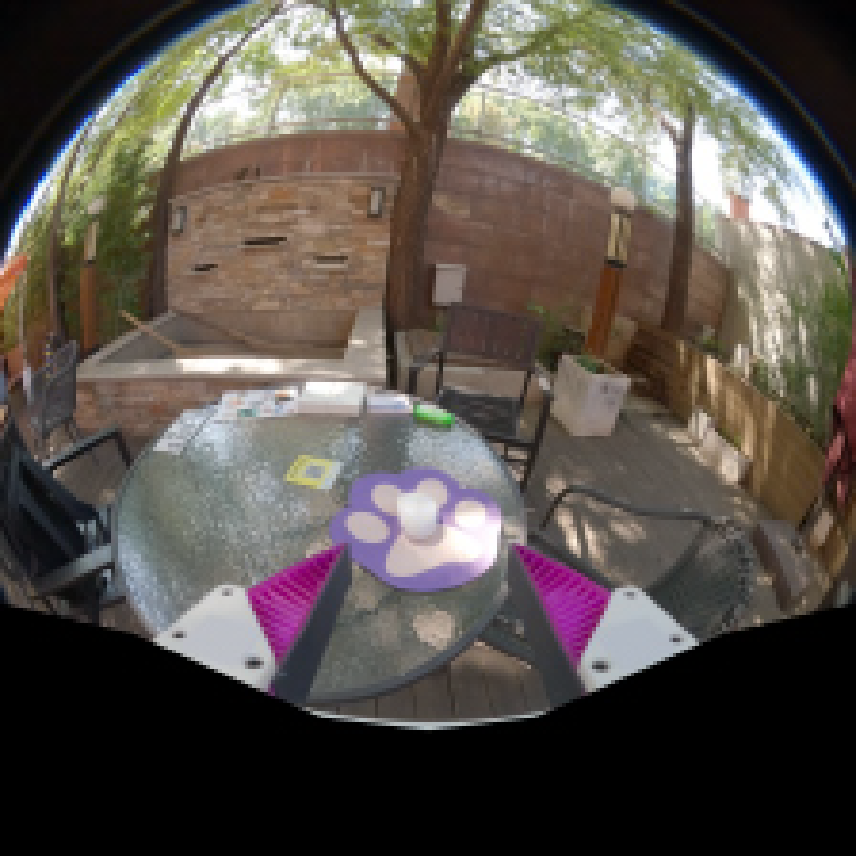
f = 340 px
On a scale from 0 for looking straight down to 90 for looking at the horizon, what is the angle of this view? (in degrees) 60
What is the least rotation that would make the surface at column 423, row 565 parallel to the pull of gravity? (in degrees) 90
